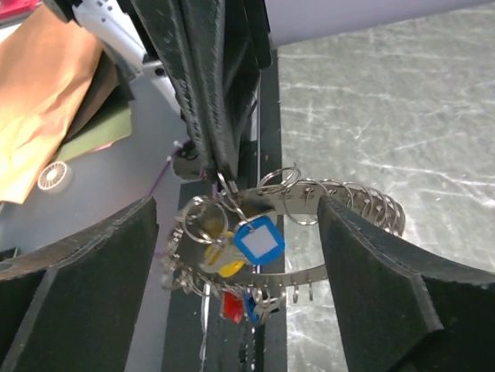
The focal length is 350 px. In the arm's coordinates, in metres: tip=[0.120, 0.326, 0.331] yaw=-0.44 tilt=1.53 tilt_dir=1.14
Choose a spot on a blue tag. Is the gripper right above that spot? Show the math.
Blue tag: pixel (258, 239)
Spot straight below the gripper: (245, 218)
Offset right in the picture ≈ 0.005 m
Offset up in the picture ≈ -0.008 m
Picture right, in the arm's axes = (cos(yaw), sin(yaw)) = (cos(-0.44), sin(-0.44)) = (0.905, -0.426)
Picture up, in the arm's axes = (-sin(yaw), cos(yaw)) = (0.426, 0.905)
Move = offset right · picture right + offset up · picture up = 0.005 · (0.905, -0.426) + (-0.008) · (0.426, 0.905) = (0.001, -0.009) m
Goal = tip + move = (0.120, 0.326) + (0.001, -0.009) = (0.121, 0.317) m
Distance to move = √(0.001² + (-0.009)²) = 0.009 m
Lined up (within 0.02 m)? 0.009 < 0.02, so yes
